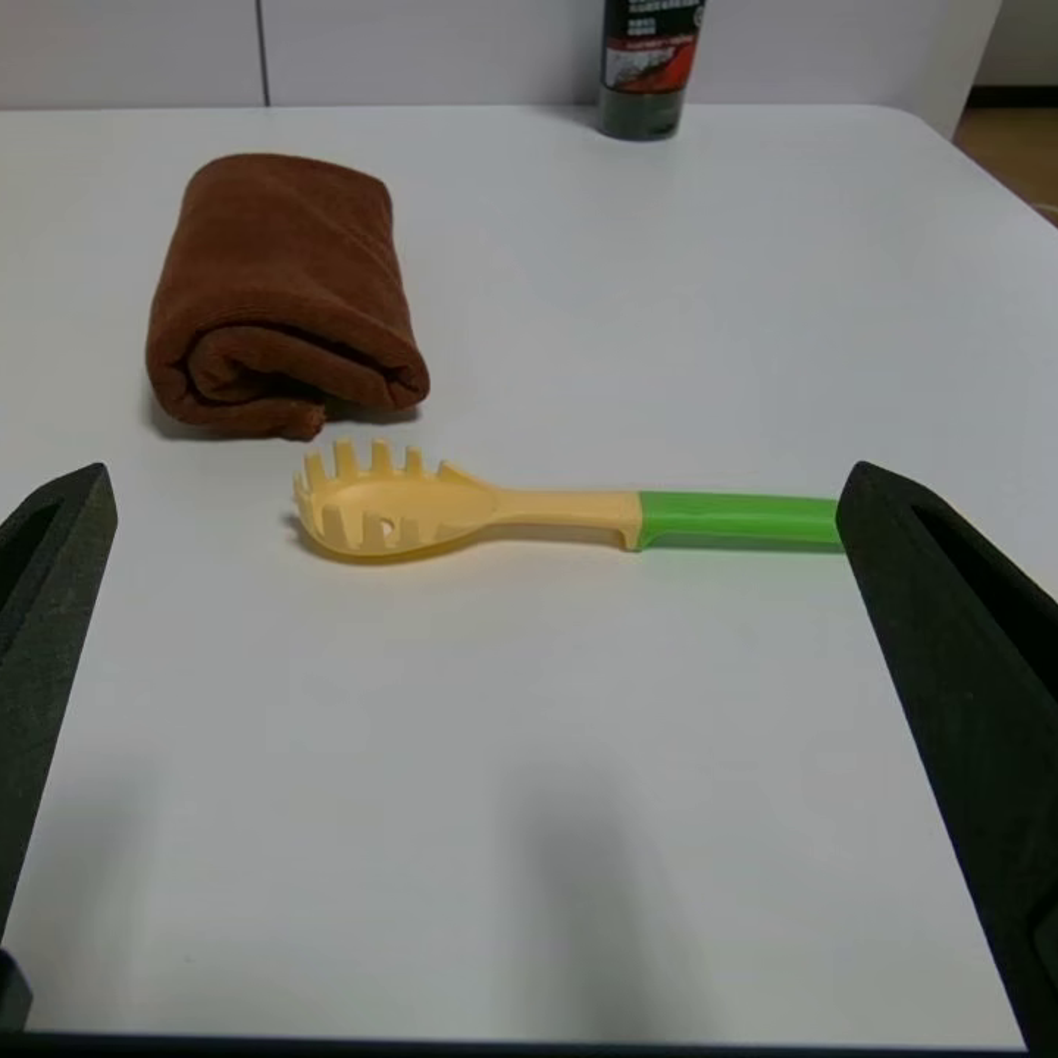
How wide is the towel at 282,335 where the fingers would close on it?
approximately 8.6 cm

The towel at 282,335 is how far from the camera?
approximately 31.0 cm

